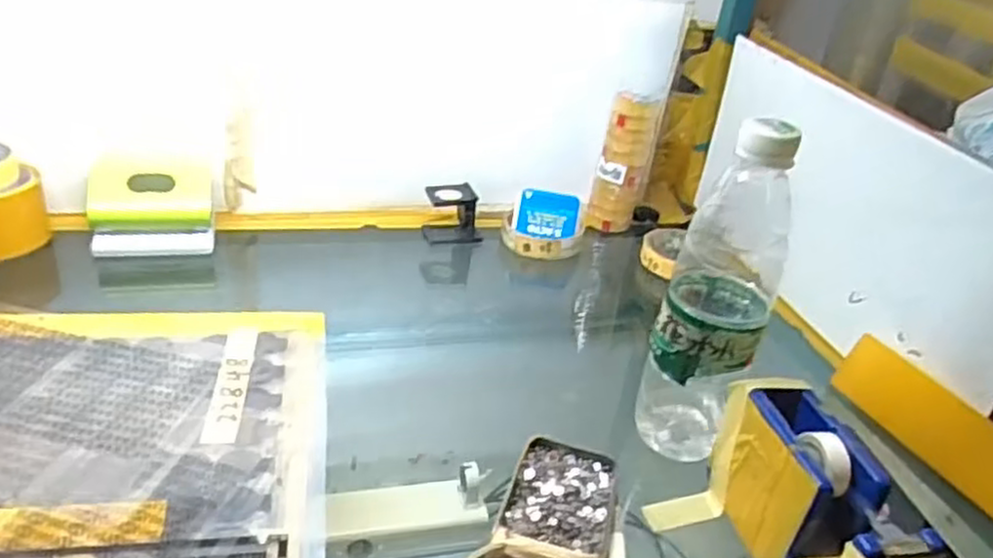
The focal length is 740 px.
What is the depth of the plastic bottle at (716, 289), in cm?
46.1
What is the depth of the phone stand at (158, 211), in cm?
64.8
